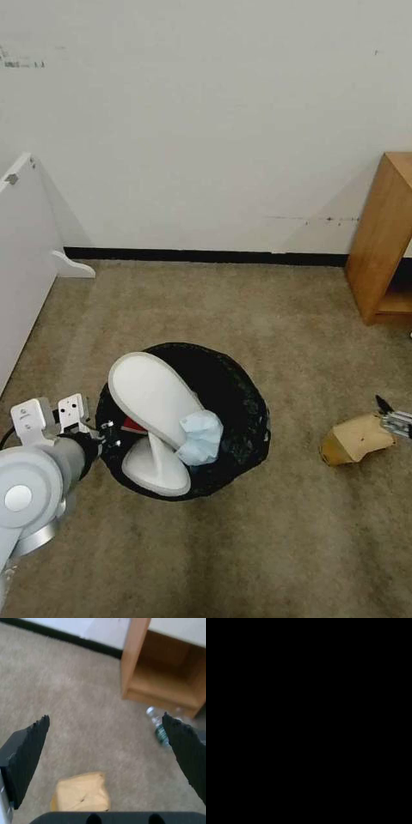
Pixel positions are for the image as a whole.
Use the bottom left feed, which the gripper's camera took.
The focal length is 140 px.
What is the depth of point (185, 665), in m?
0.846
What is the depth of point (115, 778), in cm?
49.9
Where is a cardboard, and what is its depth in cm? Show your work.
Location: (82, 792)
Opposite edges: (54, 791), (107, 791)
Size in the image = 107 - 54 = 53 px
Real size ≈ 14.4 cm
Distance from the camera = focal length * real size / size in the image = 140 * 14.4 / 53 = 38.0 cm
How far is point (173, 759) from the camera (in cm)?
59.2
